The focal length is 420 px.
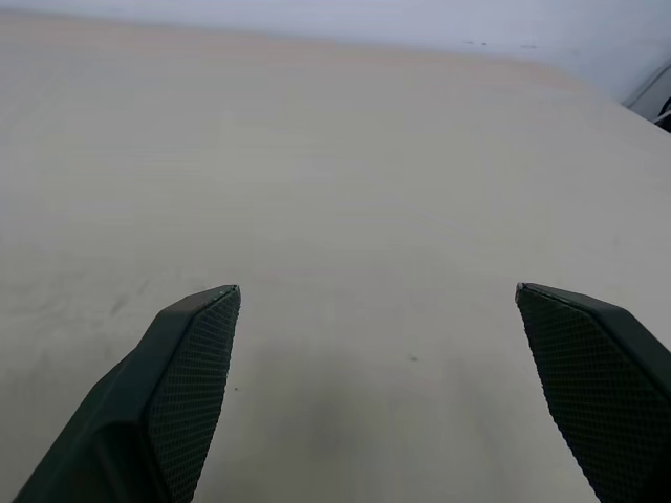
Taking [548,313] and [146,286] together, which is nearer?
[548,313]

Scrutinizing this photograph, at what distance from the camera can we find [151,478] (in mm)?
61

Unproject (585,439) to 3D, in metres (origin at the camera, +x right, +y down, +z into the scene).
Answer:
(0.048, 0.036, 0.077)

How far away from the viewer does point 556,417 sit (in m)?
0.088

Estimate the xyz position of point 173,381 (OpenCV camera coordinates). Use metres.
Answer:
(-0.025, 0.021, 0.066)

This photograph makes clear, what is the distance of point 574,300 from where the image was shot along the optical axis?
83mm

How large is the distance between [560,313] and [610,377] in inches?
0.69

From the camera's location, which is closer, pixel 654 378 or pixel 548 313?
pixel 654 378

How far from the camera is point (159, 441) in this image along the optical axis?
61mm

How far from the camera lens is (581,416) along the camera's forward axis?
79 mm

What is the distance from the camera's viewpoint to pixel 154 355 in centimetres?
6.7

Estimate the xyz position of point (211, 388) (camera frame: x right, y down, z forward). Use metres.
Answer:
(-0.024, 0.028, 0.083)

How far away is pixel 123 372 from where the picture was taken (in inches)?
2.53

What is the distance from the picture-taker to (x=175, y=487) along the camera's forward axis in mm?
65

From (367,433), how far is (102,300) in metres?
0.121

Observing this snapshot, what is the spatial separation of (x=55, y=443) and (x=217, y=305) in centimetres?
3.8

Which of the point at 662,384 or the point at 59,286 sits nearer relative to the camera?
the point at 662,384

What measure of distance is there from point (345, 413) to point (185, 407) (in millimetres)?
77

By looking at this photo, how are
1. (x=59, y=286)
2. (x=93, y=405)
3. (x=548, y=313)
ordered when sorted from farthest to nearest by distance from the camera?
(x=59, y=286) > (x=548, y=313) > (x=93, y=405)

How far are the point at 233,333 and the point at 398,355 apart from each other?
76 mm

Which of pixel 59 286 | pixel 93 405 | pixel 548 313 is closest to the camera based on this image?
pixel 93 405

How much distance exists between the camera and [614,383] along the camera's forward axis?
0.228 ft

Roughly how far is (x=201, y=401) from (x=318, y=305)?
101 mm
